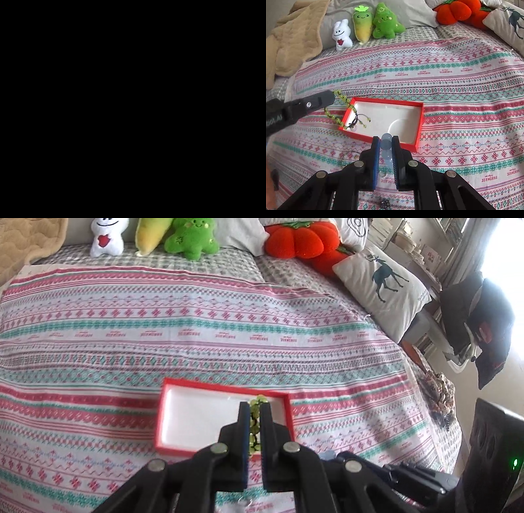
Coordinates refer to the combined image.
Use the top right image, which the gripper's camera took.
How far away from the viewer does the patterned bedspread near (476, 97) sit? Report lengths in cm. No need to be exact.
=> Around 29 centimetres
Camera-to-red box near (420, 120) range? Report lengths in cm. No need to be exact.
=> Around 24 centimetres
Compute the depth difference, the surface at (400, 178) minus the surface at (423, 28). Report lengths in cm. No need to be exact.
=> Around -56 centimetres
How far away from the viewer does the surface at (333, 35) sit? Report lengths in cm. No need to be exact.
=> Around 58 centimetres
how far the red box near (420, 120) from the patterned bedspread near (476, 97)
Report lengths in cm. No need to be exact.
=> Around 19 centimetres
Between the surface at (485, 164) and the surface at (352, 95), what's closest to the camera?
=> The surface at (485, 164)
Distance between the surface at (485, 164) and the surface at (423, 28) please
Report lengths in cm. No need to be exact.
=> Around 73 centimetres
